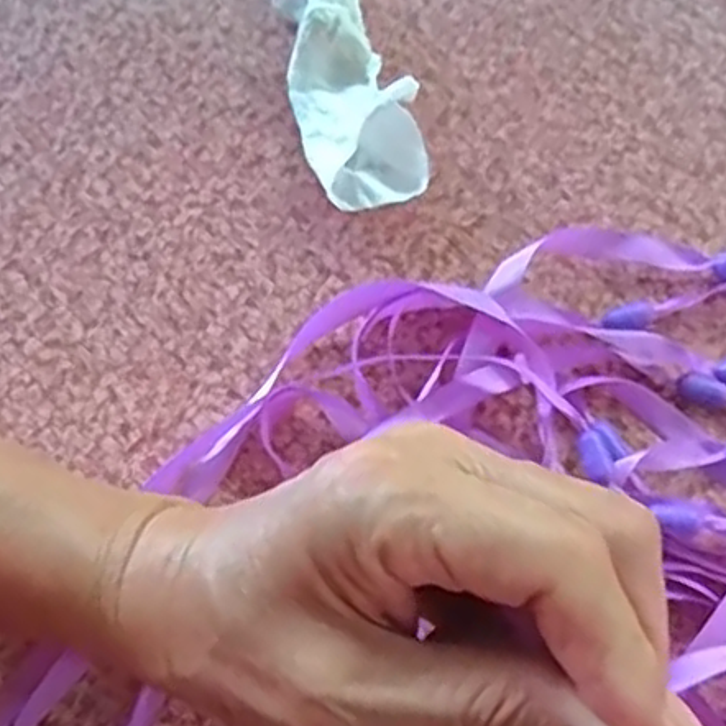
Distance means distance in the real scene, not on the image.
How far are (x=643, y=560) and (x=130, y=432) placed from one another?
0.175 meters

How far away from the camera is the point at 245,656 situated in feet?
0.647

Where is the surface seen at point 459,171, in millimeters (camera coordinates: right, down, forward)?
(34, -67, 327)

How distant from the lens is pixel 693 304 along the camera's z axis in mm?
307

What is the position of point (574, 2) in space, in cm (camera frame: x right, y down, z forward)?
(7.9, -13.4, 34.9)

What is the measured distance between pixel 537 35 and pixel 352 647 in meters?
0.246

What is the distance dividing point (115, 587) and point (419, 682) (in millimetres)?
80

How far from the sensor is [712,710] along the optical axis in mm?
268

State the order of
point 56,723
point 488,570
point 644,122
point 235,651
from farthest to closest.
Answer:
point 644,122 → point 56,723 → point 235,651 → point 488,570

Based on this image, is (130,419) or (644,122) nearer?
(130,419)

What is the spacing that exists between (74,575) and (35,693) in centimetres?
6.5

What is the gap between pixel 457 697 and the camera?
7.22 inches

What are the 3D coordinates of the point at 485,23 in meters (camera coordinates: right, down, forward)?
(0.045, -0.125, 0.346)

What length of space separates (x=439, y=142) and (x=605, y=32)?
7.7 cm

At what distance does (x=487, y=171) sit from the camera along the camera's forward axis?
32.7 centimetres

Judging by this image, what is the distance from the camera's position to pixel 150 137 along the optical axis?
1.092ft

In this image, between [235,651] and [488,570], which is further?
[235,651]

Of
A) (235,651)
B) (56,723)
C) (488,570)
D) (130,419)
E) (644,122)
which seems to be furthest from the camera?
(644,122)

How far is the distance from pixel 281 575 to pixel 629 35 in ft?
0.825

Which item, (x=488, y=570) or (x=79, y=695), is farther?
(x=79, y=695)

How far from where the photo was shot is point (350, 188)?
1.013 ft

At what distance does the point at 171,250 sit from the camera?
31.9 centimetres

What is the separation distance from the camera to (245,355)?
1.006 feet
